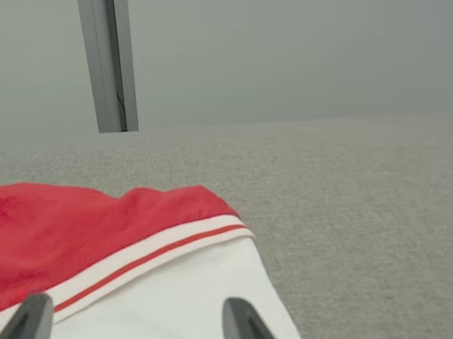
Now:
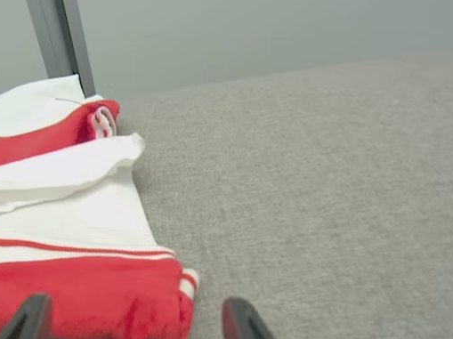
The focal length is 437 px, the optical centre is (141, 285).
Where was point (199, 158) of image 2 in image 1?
[253, 203]
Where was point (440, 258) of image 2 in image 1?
out of view
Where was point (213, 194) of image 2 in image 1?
[267, 241]
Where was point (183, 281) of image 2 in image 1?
hidden
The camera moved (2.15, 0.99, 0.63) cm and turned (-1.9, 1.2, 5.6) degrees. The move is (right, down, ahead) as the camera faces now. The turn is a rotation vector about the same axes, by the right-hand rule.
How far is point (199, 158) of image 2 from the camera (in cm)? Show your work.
Same point in image 1: (253, 203)
Lens distortion: small
With the camera's turn undone = (253, 203) rotated by (1.9, -1.2, -5.6) degrees = (235, 178)
Disparity in x = 235 - 199 = 36 px
Pixels from centre = 235 - 141 = 94 px
Depth = (focal length × move right - pixels from centre × move ahead) / disparity = (437 × 2.15 - 94 × 0.63) / 36 = (939.55 - 59.22) / 36 = 880.33 / 36 = 24.5 cm
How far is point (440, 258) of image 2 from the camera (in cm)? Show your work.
Same point in image 1: out of view, so can't triangulate
Depth by eye ≈ 17.2 cm
